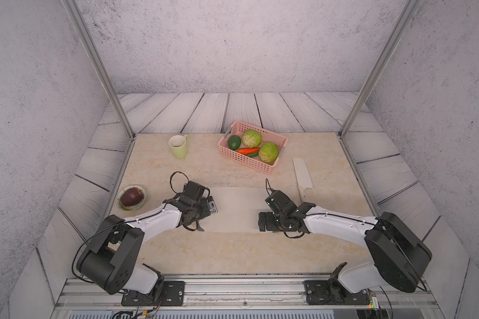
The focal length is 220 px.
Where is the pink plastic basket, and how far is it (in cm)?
(237, 128), 121.6 cm
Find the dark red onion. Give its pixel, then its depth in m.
(124, 197), 0.918 m
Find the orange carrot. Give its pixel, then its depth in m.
(243, 151), 1.116 m
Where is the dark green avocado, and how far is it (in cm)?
(234, 142), 114.9 cm
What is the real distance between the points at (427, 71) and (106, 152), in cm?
128.9
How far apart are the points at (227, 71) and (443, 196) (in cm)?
88.4
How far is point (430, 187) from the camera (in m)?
0.75
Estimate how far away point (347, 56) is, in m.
0.95
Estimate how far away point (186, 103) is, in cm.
111.7
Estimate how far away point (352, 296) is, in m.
0.62
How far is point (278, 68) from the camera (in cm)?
98.5
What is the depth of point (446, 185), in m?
0.69
